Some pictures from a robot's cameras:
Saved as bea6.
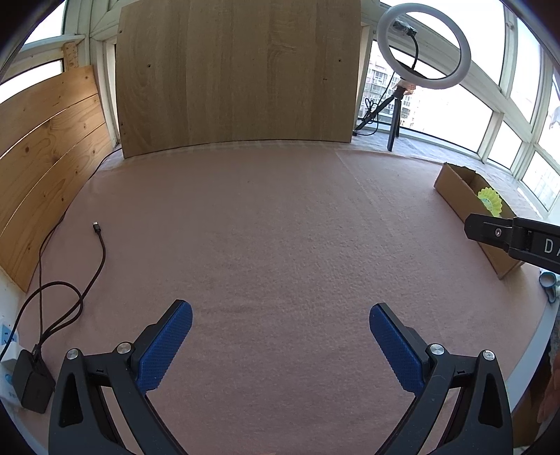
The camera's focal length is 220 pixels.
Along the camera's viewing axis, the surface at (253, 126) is 41.5 centimeters out.
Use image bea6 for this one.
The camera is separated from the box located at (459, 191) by 30.2 centimeters.
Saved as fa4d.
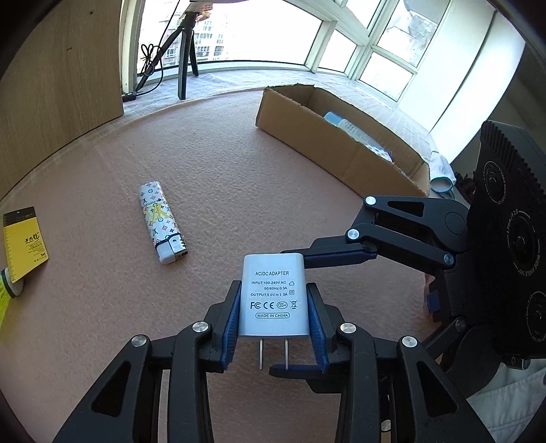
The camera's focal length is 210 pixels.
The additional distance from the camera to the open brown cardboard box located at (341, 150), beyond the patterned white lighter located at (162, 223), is 8.3 centimeters.
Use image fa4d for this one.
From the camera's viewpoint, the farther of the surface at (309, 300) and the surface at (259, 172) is the surface at (259, 172).
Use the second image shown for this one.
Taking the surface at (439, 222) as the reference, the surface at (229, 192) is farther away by 9.6 centimeters.
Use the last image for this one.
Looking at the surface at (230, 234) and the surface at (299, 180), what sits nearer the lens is the surface at (230, 234).
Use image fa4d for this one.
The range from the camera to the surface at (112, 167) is 17.2 centimeters.
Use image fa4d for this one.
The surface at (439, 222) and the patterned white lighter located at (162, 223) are 19.4 centimeters apart.
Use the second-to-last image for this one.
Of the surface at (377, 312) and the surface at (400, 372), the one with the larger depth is the surface at (377, 312).
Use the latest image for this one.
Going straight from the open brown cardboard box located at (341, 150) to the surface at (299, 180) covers 6.5 centimeters.
